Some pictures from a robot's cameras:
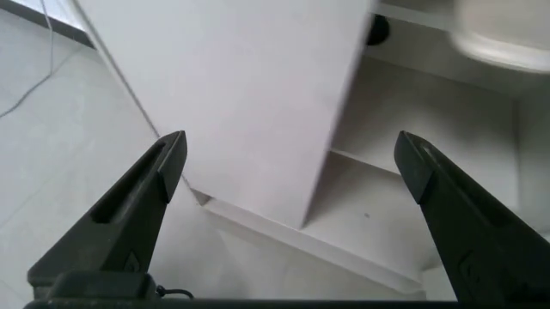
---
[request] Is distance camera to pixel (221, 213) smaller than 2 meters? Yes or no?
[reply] Yes.
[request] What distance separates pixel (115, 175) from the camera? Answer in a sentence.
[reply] Relative to the camera, pixel (115, 175) sits at a depth of 0.698 meters.
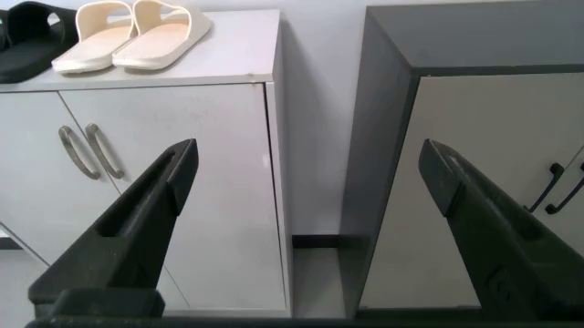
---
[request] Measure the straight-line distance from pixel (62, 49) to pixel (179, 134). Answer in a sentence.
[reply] From pixel (62, 49) to pixel (179, 134) it is 0.200 meters.
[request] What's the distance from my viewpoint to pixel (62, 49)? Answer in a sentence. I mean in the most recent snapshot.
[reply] The camera sees pixel (62, 49) at a depth of 0.403 meters.
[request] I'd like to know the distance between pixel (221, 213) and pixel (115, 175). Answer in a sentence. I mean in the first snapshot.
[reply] The Euclidean distance from pixel (221, 213) to pixel (115, 175) measures 0.292 meters.
